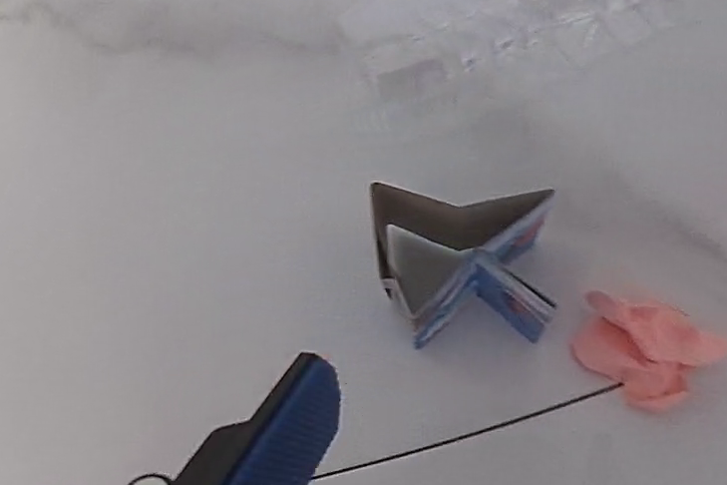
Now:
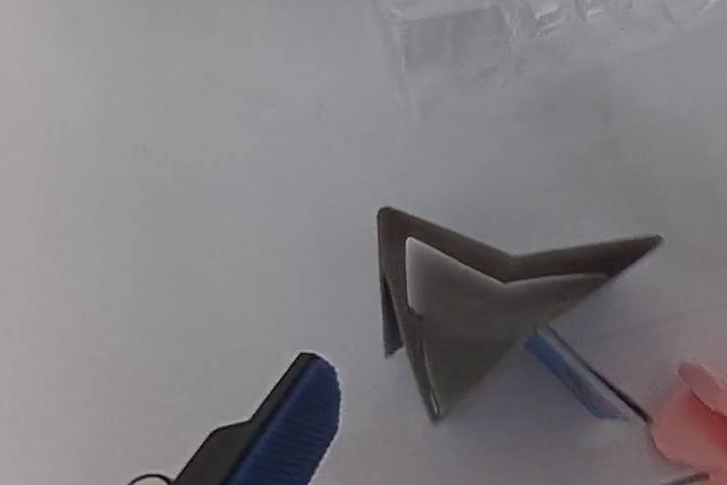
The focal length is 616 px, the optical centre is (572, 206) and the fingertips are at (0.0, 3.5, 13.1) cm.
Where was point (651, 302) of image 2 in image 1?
[565, 256]
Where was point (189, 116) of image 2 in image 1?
[214, 154]
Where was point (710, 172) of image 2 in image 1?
[602, 163]
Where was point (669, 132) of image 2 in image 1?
[569, 136]
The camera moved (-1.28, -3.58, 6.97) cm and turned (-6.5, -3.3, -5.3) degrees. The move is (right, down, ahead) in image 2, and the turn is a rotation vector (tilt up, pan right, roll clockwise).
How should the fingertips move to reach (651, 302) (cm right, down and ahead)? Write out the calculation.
In image 1: (565, 256)
Lens distortion: small
Without the rotation = (565, 256) rotated by (6.5, 3.3, 5.3) degrees = (599, 187)
Shift in y = 187 - 302 = -115 px
Pixels from centre = 187 - 206 = -19 px
Depth = (focal length * move down - pixels from centre * move ahead) / shift = (616 * (-3.58) - (-19) * 6.97) / (-115) = (-2205.28 - (-132.43)) / (-115) = -2072.85 / (-115) = 18.0 cm
Right of the camera = (x - centre x) * depth / focal length = (651 - 572) * 18.0 / 616 = 2.3 cm
Down from the camera = (y - centre y) * depth / focal length = (302 - 206) * 18.0 / 616 = 2.8 cm
From the fingertips = (right, down, depth) - fingertips = (2.3, 2.8, 18.0) - (0.0, 3.5, 13.1) = (2.3, -0.7, 4.9) cm
Would closing now pinch that exact spot? no
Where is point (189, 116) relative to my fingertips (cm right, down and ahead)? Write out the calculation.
In image 1: (214, 154)
Lens distortion: large, but it mostly cancels out here
Without the rotation = (214, 154) rotated by (6.5, 3.3, 5.3) degrees = (263, 54)
Shift in x = 263 - 189 = 74 px
Pixels from centre = 263 - 572 = -309 px
Depth = (focal length * move right - pixels from centre * move ahead) / shift = (616 * (-1.28) - (-309) * 6.97) / 74 = (-788.48 - (-2153.73)) / 74 = 1365.25 / 74 = 18.4 cm
Right of the camera: about -13.4 cm
Down from the camera: about -3.2 cm
From the fingertips = (right, down, depth) - fingertips = (-13.4, -3.2, 18.4) - (0.0, 3.5, 13.1) = (-13.4, -6.7, 5.3) cm
Would closing now pinch that exact spot? no
